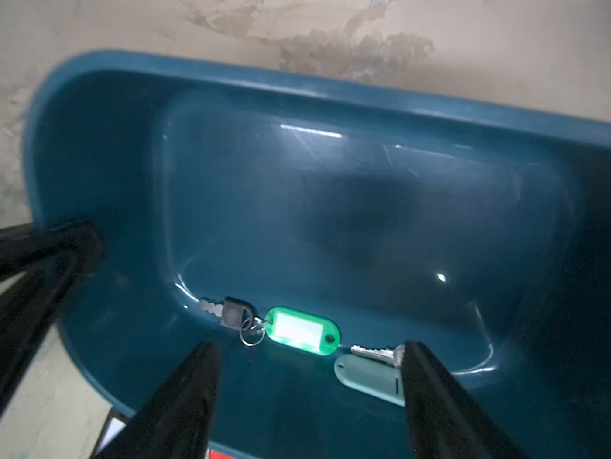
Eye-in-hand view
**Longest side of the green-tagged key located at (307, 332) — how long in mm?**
49

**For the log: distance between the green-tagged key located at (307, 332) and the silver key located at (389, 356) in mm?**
51

